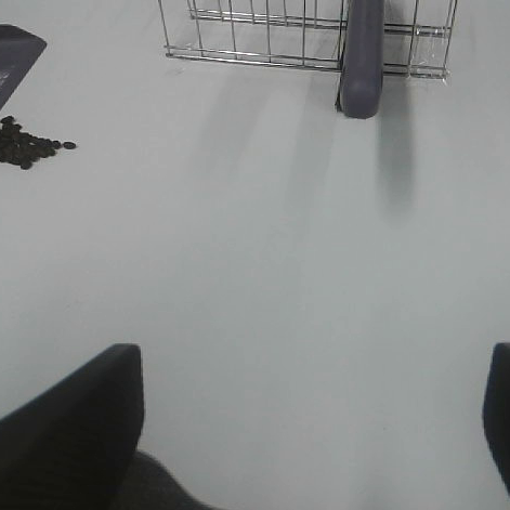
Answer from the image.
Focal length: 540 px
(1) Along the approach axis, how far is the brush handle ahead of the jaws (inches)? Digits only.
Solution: 11.4
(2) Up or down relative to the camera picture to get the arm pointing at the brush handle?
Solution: up
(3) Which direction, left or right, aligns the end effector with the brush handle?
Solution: right
